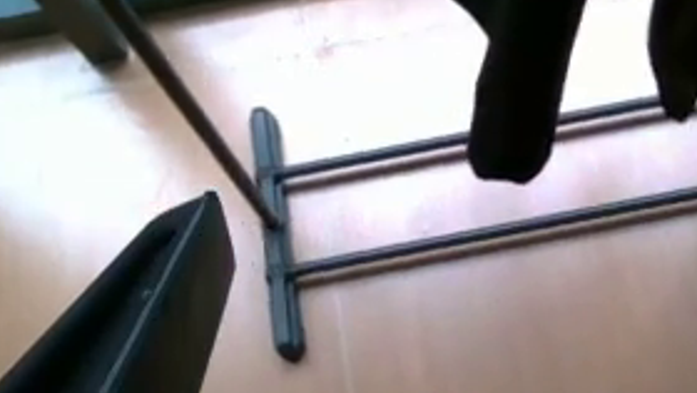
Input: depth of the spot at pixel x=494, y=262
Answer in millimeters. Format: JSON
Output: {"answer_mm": 1173}
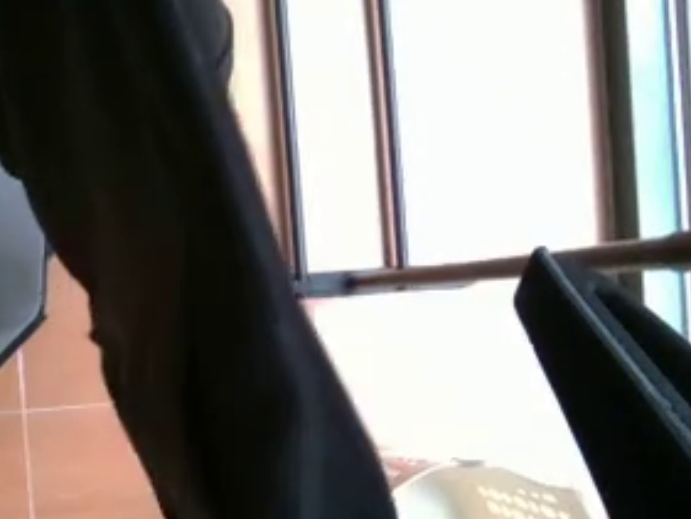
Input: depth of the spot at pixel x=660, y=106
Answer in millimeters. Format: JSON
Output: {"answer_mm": 1334}
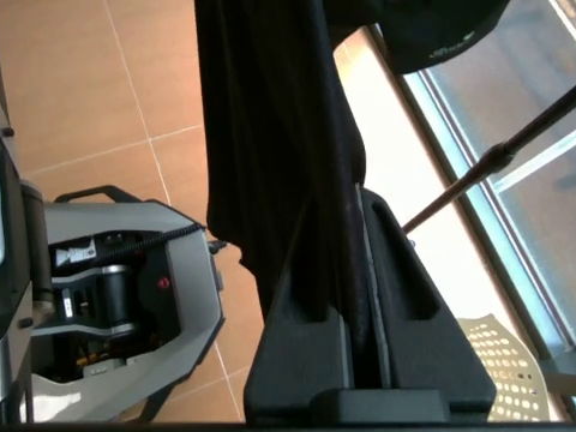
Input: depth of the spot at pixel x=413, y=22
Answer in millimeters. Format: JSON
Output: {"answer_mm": 646}
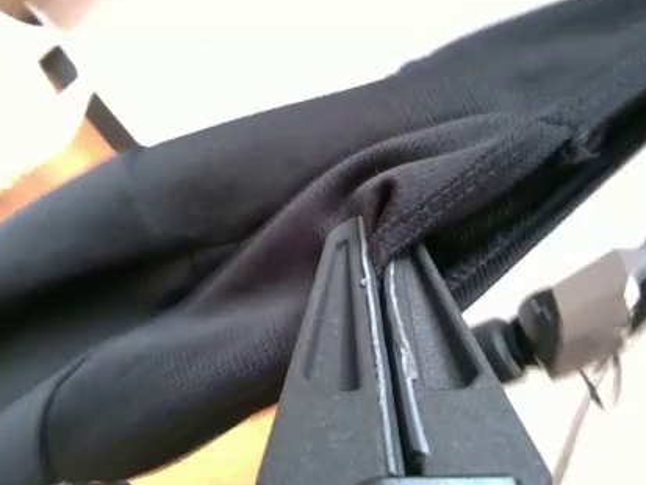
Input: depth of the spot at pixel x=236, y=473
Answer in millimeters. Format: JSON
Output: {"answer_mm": 1365}
